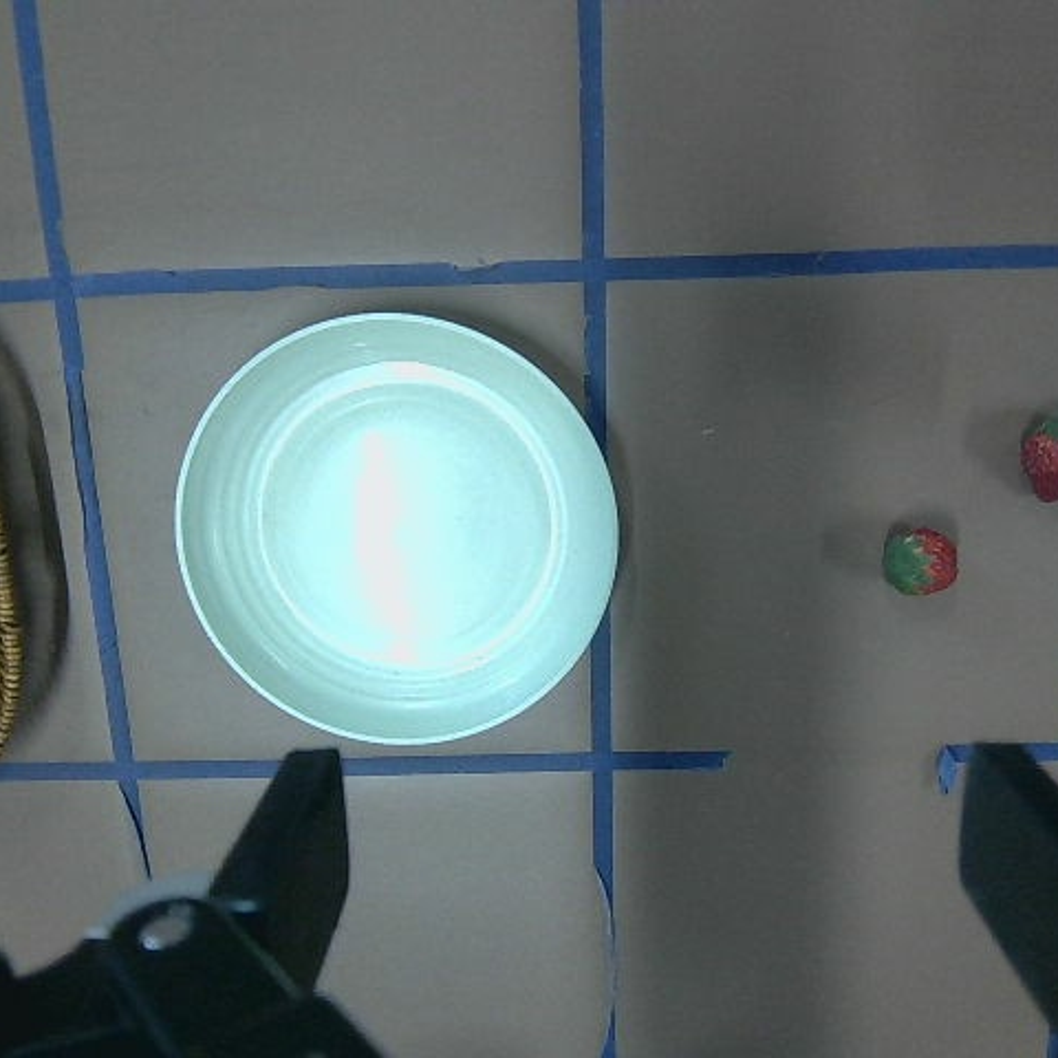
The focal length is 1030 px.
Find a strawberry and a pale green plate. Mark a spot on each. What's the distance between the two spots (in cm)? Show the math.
Strawberry: pixel (920, 556), depth ≈ 45.4 cm
Pale green plate: pixel (400, 519), depth ≈ 47.2 cm
Offset in the image plane ≈ 23.2 cm
Depth offset = 47.2 - 45.4 = 1.8 cm
Total distance = sqrt(offset in the image plane^2 + depth offset^2) = sqrt(23.2^2 + 1.8^2) = 23.3 cm
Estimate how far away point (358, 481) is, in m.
0.47
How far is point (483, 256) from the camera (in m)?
0.45
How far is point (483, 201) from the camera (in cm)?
44.5
